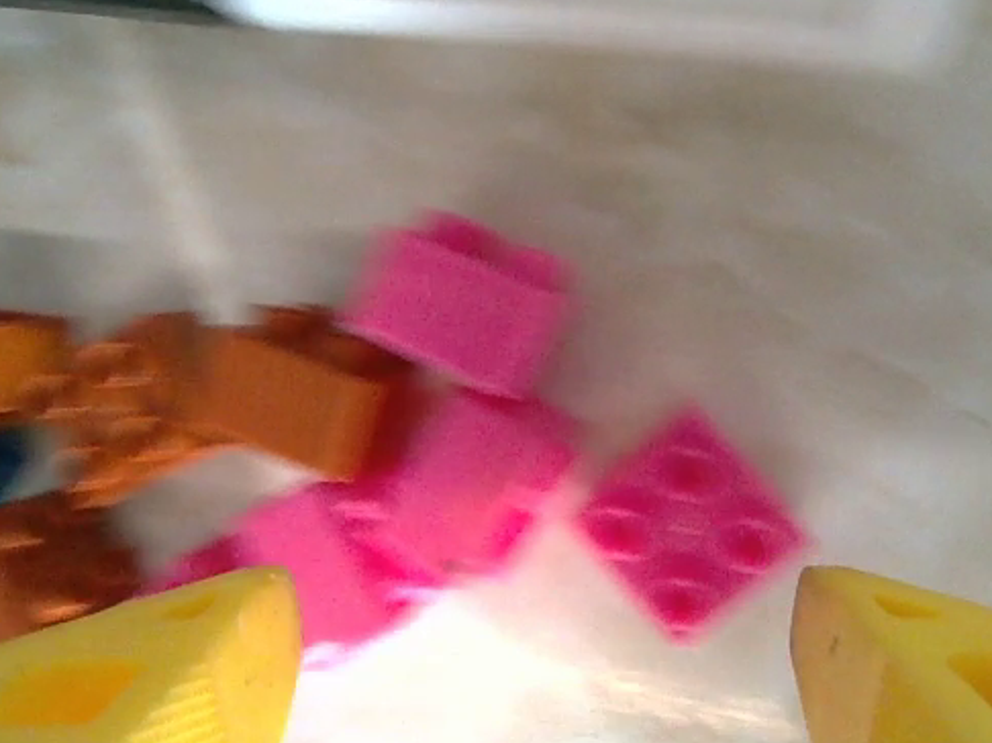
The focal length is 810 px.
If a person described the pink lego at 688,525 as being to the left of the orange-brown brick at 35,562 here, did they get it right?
no

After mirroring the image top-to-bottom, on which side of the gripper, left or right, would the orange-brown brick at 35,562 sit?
left

